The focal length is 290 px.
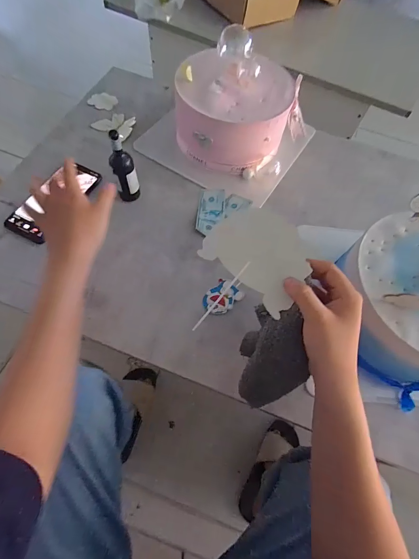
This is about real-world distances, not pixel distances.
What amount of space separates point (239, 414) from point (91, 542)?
0.527 meters

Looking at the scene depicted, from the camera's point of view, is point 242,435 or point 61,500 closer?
point 61,500

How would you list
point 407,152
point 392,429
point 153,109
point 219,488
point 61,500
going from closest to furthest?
point 61,500 < point 392,429 < point 153,109 < point 219,488 < point 407,152

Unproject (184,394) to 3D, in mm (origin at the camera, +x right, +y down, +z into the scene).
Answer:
(-70, 322, 797)

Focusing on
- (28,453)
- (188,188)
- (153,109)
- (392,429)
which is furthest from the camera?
(153,109)

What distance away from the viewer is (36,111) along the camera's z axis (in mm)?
1858

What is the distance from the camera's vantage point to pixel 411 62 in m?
1.078

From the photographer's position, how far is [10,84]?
5.492 feet

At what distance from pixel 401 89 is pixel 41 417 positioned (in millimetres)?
1537

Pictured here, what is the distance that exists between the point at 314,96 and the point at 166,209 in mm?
644

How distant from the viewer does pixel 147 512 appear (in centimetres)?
67.6

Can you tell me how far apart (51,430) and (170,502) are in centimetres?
58.7

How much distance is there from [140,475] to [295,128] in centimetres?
83.7

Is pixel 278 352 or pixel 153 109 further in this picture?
pixel 153 109

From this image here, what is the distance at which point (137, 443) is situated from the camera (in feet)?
2.397

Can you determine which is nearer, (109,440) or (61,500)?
(61,500)

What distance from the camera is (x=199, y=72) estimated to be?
459mm

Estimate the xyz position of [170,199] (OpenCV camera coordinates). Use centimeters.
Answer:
(-6.6, -13.5, 48.5)

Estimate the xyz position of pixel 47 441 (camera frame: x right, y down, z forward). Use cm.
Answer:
(-15.2, 15.2, 26.8)

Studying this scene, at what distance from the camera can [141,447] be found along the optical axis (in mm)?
730

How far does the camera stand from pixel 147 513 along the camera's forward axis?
675 millimetres

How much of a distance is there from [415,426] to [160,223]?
44.5 centimetres

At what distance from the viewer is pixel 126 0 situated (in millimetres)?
842
